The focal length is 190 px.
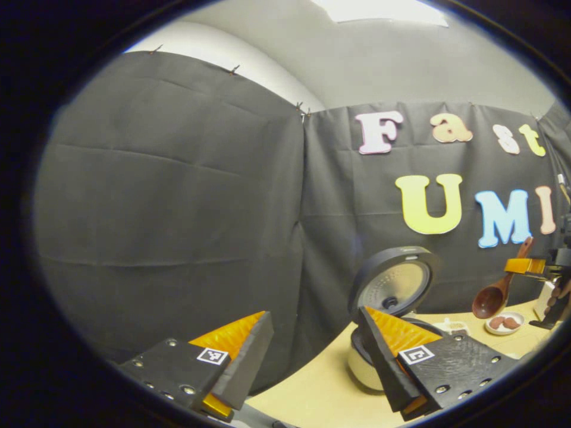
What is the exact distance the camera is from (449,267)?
23.74 inches

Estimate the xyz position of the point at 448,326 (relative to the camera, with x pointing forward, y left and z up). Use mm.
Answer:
(390, -589, -498)

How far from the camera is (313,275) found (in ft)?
3.224

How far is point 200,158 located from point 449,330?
1.232 meters

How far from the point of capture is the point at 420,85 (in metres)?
1.602

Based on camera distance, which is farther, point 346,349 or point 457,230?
point 457,230

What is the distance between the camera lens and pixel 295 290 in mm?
984

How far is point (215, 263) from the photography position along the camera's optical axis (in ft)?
2.260

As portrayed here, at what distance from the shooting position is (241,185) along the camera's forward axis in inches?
32.82

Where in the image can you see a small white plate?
(504, 322)

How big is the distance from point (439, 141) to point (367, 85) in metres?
2.313

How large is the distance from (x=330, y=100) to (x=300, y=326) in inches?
144.57

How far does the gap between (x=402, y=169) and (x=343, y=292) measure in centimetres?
79.8

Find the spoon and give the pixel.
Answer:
[497, 291]

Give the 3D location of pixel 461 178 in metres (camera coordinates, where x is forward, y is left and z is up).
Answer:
(0.619, -0.851, 0.211)

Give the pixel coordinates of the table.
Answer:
(320, 386)

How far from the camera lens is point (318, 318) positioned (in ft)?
3.045

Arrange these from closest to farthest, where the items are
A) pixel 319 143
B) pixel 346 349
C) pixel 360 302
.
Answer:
pixel 360 302 → pixel 346 349 → pixel 319 143

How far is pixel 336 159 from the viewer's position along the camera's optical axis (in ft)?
3.453

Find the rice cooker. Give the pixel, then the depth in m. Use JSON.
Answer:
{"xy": [389, 298], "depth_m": 0.400}

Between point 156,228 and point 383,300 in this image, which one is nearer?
point 383,300
